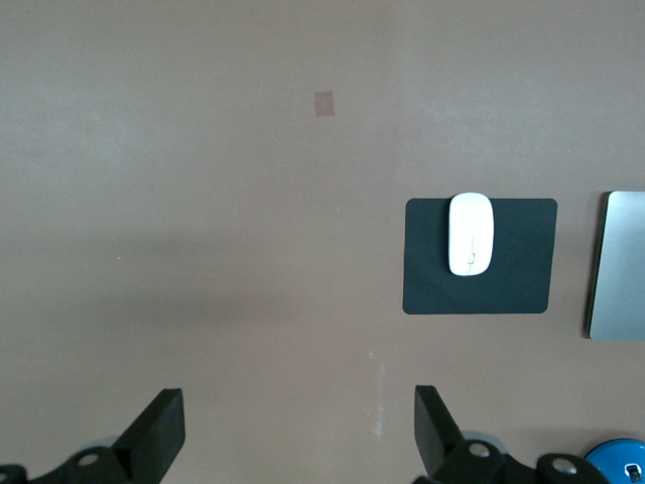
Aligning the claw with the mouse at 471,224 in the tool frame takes 0.200 metres right and 0.060 metres up.
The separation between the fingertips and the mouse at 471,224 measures 0.411 metres.
